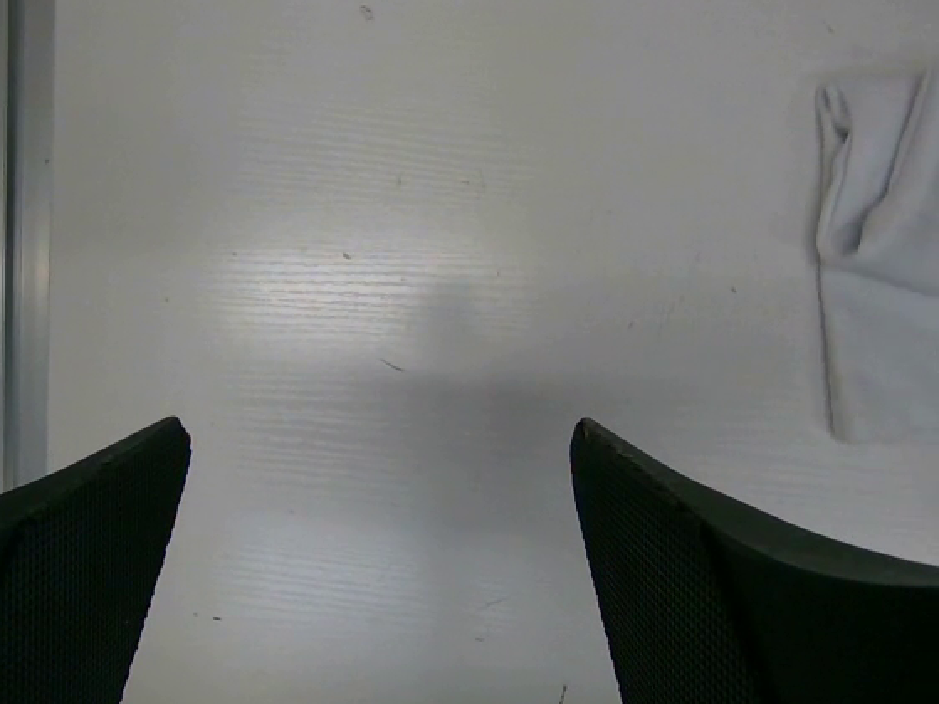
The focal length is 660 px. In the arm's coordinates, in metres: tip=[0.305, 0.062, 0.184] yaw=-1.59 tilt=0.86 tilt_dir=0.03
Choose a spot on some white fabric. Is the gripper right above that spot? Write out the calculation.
White fabric: pixel (877, 237)
Spot straight below the gripper: (410, 380)
Gap right in the image ~ 0.218 m
Gap up in the image ~ 0.069 m
Image right, in the arm's axes = (cos(yaw), sin(yaw)) = (cos(-1.59), sin(-1.59)) = (-0.019, -1.000)
Image up, in the arm's axes = (-sin(yaw), cos(yaw)) = (1.000, -0.019)
Move = gap right * image right + gap up * image up = 0.218 * (-0.019, -1.000) + 0.069 * (1.000, -0.019) = (0.065, -0.219) m
New position = tip + move = (0.305, 0.062) + (0.065, -0.219) = (0.370, -0.157) m
Length of the move = sqrt(0.065**2 + (-0.219)**2) = 0.228 m
Lined up (within 0.02 m)? 0.228 >= 0.02, so no
